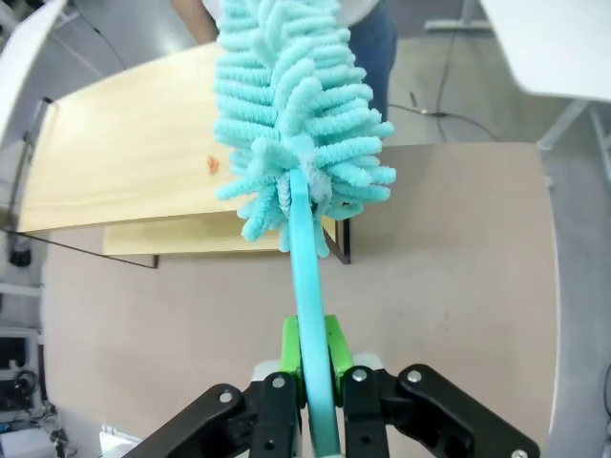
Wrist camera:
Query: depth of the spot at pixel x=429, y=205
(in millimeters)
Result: Close to 579 mm.
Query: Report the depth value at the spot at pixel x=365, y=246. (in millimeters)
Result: Roughly 590 mm.
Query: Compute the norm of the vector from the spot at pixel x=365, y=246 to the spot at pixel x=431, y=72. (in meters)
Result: roughly 1.391 m
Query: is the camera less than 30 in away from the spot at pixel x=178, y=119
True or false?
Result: True.
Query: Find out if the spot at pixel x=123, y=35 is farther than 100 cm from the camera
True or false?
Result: True.
